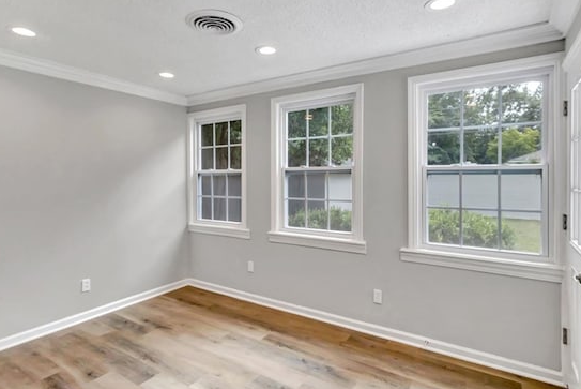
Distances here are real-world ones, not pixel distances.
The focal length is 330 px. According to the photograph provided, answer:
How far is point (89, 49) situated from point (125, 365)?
2.47 m

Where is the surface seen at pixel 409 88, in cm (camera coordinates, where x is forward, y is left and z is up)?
(279, -99, 89)

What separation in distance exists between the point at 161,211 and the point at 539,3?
3911 mm

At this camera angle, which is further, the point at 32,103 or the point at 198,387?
the point at 32,103

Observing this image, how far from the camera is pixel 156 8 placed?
1.95 m

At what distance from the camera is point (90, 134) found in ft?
10.7

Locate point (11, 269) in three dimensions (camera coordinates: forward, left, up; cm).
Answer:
(277, 237, -63)

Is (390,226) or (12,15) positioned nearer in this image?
(12,15)

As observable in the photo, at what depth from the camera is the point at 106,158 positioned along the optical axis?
11.2 feet

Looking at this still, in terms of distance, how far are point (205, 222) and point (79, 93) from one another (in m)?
2.02

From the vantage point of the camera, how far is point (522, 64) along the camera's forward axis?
7.82 feet

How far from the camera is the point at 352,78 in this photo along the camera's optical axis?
10.1 feet

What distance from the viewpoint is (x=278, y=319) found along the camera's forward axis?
11.0 feet

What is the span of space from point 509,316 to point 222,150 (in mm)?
3284

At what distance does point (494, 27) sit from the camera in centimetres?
228

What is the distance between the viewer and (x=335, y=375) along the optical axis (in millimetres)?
2436

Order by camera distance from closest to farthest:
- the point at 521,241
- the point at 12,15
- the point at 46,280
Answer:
the point at 12,15, the point at 521,241, the point at 46,280

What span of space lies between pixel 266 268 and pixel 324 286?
717mm

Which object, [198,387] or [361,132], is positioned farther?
[361,132]

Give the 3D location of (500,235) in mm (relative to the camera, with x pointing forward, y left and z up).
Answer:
(2605, -1590, -305)

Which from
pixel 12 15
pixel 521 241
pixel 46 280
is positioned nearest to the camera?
pixel 12 15

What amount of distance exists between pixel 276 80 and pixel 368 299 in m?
2.33

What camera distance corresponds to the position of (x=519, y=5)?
2.00m
